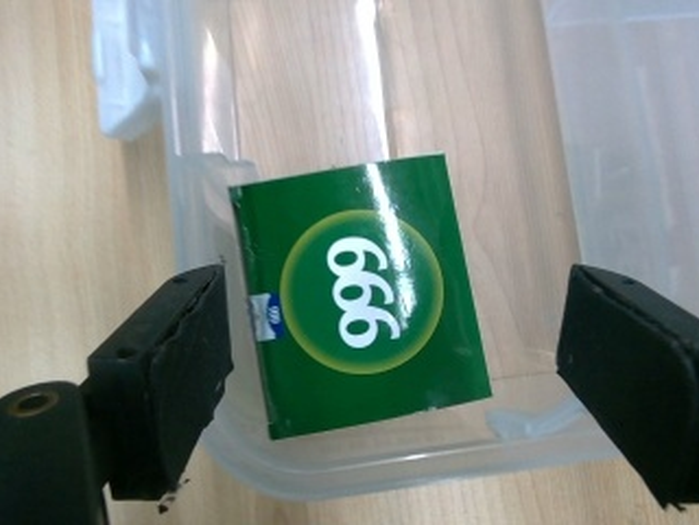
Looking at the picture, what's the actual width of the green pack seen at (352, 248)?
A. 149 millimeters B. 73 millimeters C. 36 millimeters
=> B. 73 millimeters
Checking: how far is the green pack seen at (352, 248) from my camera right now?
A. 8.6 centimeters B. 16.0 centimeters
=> B. 16.0 centimeters
